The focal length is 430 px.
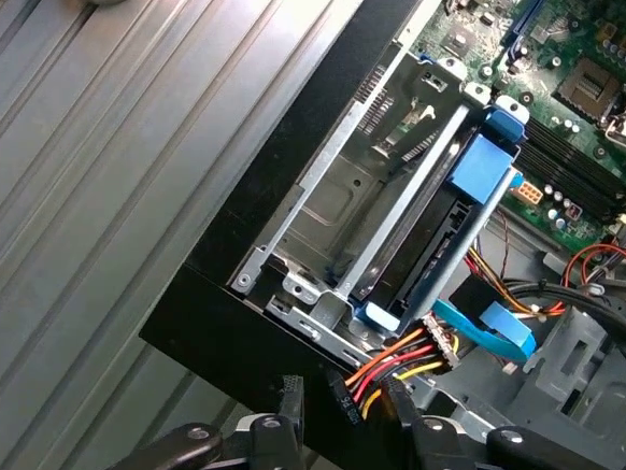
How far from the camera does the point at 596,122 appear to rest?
343 mm

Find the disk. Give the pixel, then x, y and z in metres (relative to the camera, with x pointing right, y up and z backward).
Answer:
(431, 261), at (0.055, -0.012, -0.197)

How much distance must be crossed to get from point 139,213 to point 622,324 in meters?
0.35

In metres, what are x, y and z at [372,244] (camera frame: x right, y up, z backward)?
(0.027, -0.004, -0.195)

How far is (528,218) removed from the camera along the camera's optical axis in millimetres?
340

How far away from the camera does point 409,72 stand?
20.9 centimetres

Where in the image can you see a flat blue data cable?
(496, 332)

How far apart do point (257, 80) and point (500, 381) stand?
318 millimetres

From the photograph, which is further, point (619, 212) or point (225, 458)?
point (619, 212)

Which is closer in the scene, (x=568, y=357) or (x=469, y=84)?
(x=469, y=84)

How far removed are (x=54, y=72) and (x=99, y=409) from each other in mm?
274

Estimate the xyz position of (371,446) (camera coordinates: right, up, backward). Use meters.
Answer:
(0.024, -0.086, -0.173)

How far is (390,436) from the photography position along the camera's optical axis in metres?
0.12

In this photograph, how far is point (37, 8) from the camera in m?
0.34

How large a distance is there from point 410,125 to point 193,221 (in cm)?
18.4

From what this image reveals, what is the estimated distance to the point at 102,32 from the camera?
1.124 ft

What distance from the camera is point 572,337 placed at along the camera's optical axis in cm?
29.7

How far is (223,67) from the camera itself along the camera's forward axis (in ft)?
1.14

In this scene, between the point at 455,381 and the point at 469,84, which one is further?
the point at 455,381
